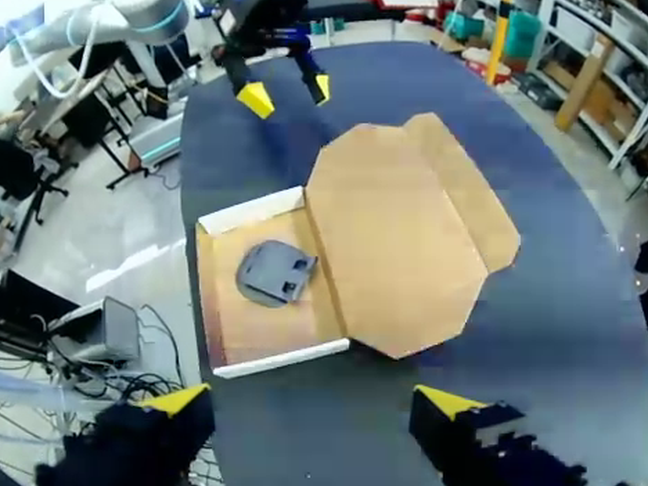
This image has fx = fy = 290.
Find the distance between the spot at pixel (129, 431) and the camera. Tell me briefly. 50 mm or so.
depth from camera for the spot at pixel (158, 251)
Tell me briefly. It's roughly 1311 mm from the lens.
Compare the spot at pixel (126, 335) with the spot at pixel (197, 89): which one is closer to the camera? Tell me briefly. The spot at pixel (197, 89), by the look of it.
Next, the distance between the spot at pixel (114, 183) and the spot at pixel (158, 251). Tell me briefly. roughly 874 mm
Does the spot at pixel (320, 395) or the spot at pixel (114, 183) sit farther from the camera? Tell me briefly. The spot at pixel (114, 183) lies farther out.
